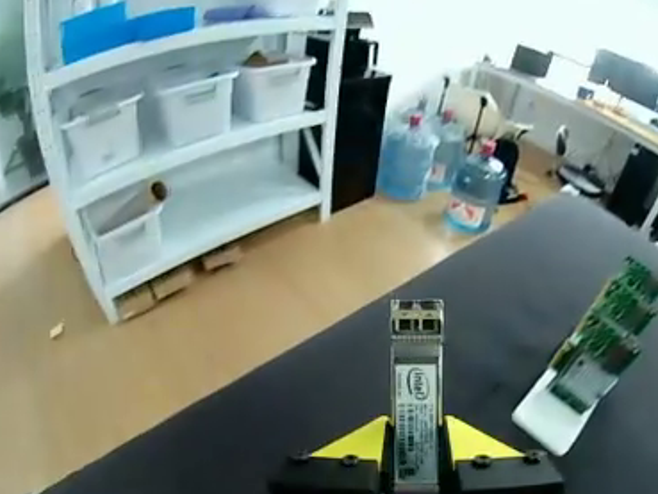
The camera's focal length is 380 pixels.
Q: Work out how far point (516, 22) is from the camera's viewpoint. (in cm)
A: Point (516, 22) sits about 251.4 cm away.
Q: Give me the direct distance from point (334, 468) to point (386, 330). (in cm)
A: approx 38.0 cm
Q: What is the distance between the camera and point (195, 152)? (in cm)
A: Close to 127.7 cm.
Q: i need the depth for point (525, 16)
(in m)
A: Its depth is about 2.528 m.
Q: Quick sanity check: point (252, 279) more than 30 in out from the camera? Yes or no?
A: Yes
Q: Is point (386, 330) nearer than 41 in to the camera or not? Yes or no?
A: Yes
